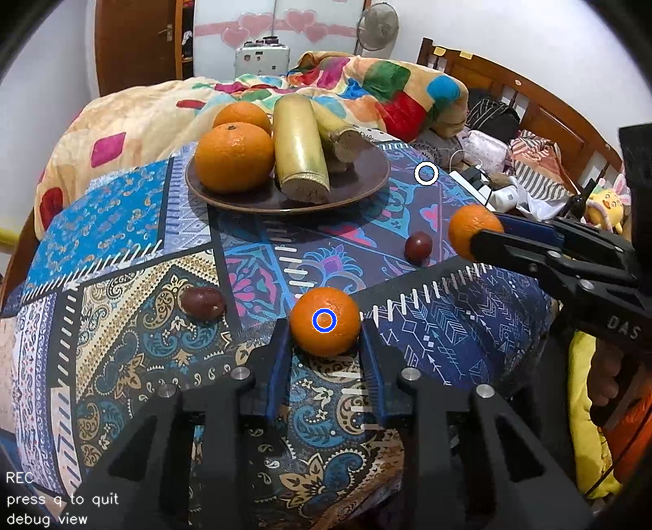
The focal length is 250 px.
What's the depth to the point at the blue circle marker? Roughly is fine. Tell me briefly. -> Close to 107 mm.
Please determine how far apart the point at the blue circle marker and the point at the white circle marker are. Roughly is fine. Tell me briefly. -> ~237 mm
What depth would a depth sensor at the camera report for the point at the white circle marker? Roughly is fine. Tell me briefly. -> Roughly 266 mm from the viewpoint.
